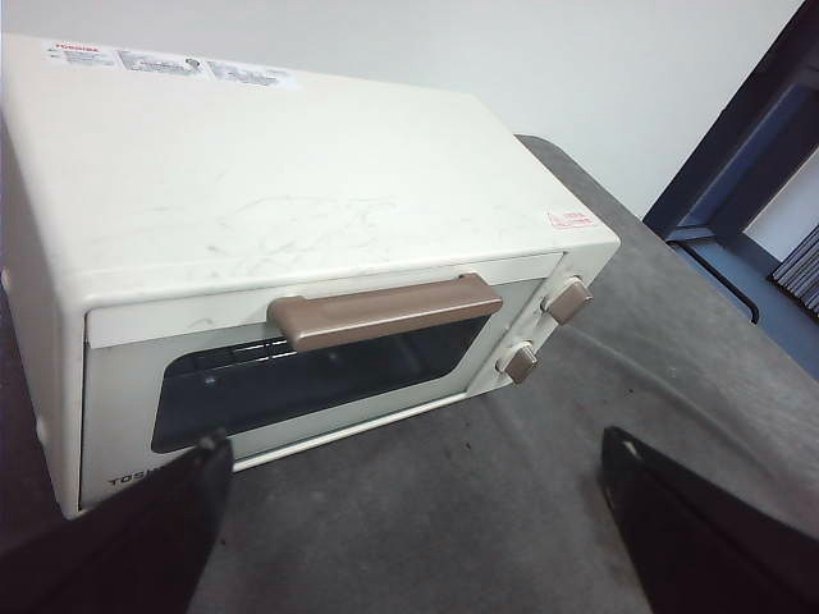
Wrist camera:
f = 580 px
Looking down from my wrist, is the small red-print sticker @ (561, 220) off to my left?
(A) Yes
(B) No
(B) No
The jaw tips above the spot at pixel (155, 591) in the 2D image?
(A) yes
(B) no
(A) yes
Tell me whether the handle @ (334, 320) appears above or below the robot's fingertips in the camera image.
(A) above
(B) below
(A) above
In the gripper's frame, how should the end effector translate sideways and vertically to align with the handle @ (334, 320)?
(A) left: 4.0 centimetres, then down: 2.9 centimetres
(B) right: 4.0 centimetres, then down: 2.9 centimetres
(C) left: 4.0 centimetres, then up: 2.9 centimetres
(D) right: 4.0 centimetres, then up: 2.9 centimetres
(A) left: 4.0 centimetres, then down: 2.9 centimetres
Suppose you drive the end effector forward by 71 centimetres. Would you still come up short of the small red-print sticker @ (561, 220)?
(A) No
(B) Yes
(A) No
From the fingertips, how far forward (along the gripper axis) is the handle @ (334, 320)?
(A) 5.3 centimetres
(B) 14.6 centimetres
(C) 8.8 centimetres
(B) 14.6 centimetres
